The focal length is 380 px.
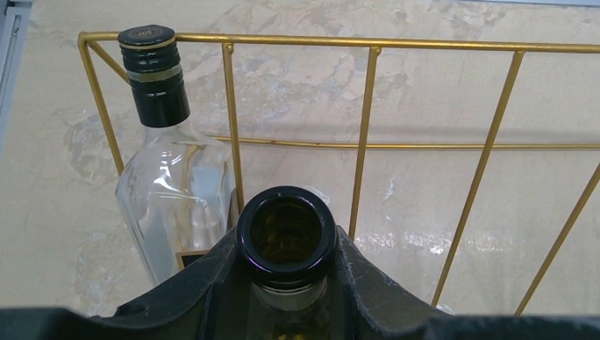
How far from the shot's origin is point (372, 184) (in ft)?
1.335

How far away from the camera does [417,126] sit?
0.418 metres

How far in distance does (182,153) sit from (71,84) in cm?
29.7

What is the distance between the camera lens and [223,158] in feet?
0.823

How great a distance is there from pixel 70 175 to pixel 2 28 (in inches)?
9.02

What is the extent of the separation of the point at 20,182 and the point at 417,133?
0.441 m

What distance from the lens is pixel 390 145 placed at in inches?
16.18

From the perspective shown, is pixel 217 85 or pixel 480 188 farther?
pixel 217 85

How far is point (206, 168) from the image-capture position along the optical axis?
24.0 cm

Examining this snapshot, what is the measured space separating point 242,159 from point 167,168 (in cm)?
18.7

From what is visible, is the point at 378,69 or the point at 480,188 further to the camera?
the point at 378,69

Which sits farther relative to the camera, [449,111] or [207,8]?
[207,8]

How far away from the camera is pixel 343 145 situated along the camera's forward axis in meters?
0.413

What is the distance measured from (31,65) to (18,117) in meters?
0.063

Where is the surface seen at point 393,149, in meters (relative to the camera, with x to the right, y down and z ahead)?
(0.103, -0.022, 0.413)

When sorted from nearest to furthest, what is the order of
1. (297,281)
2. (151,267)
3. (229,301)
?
(229,301) → (297,281) → (151,267)

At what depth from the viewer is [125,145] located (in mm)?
422

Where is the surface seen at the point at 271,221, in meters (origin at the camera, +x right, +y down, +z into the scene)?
(-0.010, 0.019, 0.140)

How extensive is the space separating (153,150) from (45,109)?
295 millimetres

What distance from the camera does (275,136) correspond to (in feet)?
1.375

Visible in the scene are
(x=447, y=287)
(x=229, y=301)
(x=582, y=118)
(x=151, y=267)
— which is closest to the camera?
(x=229, y=301)

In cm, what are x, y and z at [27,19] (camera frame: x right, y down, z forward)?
(-33.8, -18.6, 47.1)

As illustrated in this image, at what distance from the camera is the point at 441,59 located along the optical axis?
432 mm
